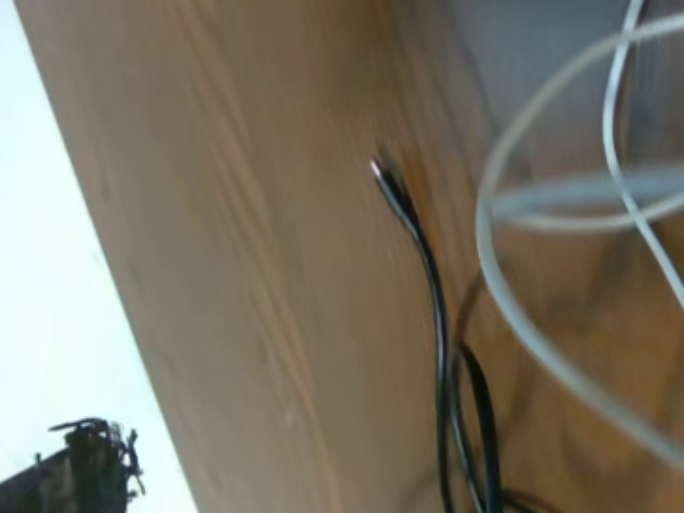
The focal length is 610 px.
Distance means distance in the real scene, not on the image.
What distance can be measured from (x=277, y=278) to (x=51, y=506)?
0.285 metres

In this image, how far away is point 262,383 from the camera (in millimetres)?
444

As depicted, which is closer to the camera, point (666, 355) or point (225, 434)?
point (666, 355)

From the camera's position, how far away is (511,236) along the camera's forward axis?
21.3 centimetres

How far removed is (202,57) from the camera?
1.116 ft

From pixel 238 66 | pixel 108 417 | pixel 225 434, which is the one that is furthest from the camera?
pixel 108 417

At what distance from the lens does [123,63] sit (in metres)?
0.425

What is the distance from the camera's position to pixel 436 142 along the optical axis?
0.743ft

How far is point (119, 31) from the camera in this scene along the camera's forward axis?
0.411m

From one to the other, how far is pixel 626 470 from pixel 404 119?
15.4 cm

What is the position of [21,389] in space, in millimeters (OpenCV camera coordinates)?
(-303, 127, 619)

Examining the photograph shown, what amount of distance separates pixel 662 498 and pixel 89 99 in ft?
1.564

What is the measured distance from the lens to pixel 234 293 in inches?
16.64

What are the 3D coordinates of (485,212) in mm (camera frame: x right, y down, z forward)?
(53, -16, 219)

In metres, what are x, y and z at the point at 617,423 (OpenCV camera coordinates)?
(0.097, 0.059, 0.205)

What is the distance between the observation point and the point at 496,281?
0.227 m

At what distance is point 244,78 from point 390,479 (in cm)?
23.3

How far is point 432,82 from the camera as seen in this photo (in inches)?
8.53

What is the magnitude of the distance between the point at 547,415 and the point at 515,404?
1.6cm

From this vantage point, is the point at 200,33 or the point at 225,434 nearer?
the point at 200,33

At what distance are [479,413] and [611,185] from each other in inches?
5.03

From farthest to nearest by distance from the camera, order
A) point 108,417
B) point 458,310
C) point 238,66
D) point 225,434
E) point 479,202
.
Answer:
point 108,417 → point 225,434 → point 238,66 → point 458,310 → point 479,202

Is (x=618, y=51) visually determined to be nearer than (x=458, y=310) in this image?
Yes
